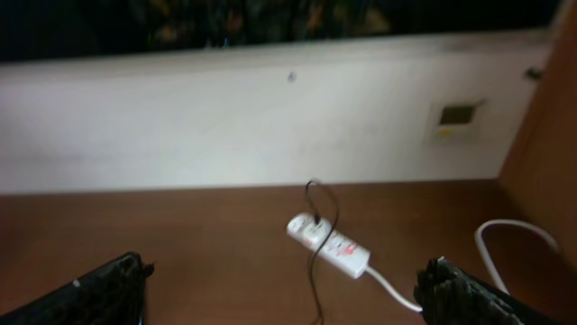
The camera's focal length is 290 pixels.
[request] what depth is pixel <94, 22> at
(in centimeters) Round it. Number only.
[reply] 67
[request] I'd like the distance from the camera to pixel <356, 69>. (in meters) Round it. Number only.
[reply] 0.69
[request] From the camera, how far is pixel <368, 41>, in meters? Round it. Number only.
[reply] 0.68
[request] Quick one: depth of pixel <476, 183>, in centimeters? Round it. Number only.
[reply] 85
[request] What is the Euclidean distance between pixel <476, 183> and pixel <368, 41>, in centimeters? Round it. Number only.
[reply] 53
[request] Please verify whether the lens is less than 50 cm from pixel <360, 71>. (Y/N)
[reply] N
